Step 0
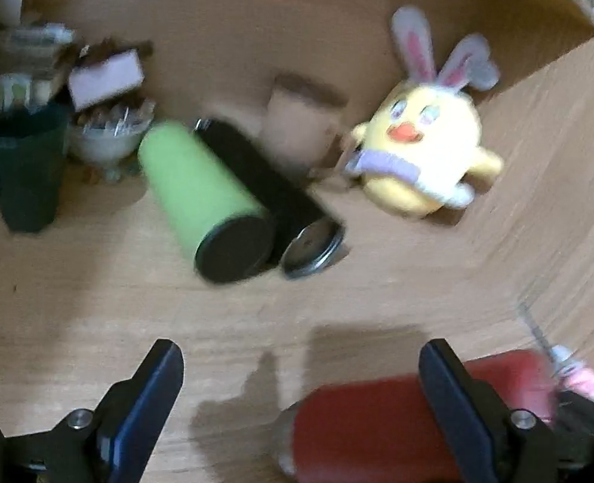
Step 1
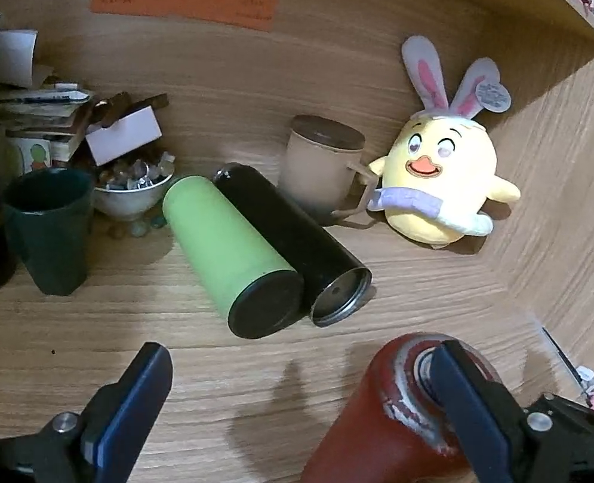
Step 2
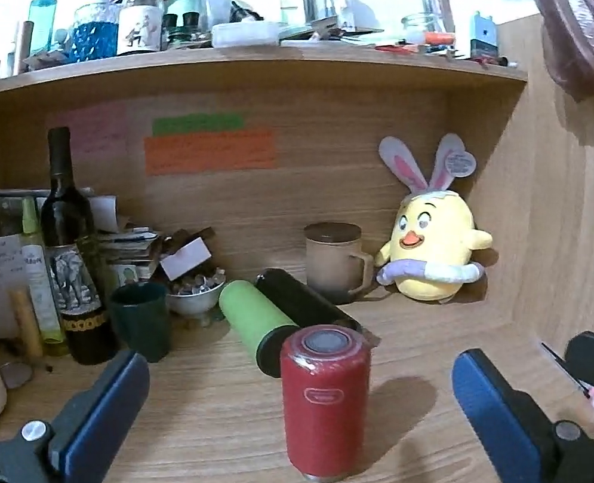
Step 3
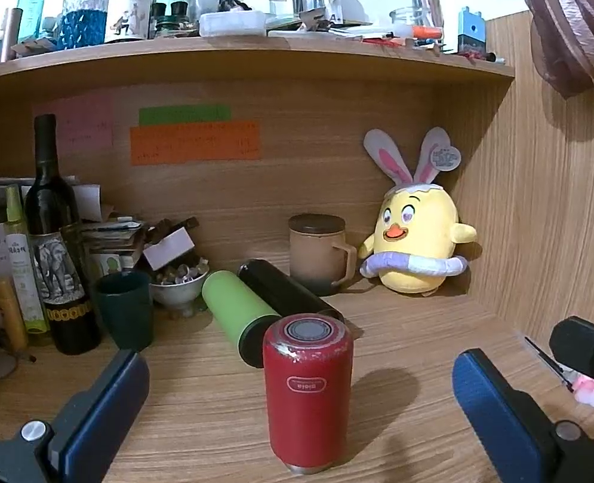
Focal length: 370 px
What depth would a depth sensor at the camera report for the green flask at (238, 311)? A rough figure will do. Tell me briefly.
Estimated at 412 mm.

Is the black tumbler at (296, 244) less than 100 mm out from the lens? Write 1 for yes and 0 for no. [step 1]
0

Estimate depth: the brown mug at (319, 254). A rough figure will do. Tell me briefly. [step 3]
Somewhere near 551 mm.

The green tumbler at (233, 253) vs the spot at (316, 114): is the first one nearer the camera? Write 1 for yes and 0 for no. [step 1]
1

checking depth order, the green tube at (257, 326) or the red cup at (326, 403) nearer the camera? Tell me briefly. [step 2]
the red cup

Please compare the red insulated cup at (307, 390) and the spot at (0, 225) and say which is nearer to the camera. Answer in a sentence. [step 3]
The red insulated cup at (307, 390) is nearer the lens.

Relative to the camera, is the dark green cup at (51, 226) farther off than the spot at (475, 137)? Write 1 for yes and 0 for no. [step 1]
0

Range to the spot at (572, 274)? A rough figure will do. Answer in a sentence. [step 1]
It's about 349 mm away.

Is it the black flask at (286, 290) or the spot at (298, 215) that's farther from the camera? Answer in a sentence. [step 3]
I'd go with the spot at (298, 215).

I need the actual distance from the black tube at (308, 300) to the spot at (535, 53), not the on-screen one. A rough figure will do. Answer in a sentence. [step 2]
I get 460 mm.

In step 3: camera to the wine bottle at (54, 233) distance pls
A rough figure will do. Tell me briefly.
Somewhere near 350 mm.

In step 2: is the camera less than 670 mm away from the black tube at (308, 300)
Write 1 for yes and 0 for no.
1

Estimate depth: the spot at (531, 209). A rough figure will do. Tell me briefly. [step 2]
Close to 435 mm.

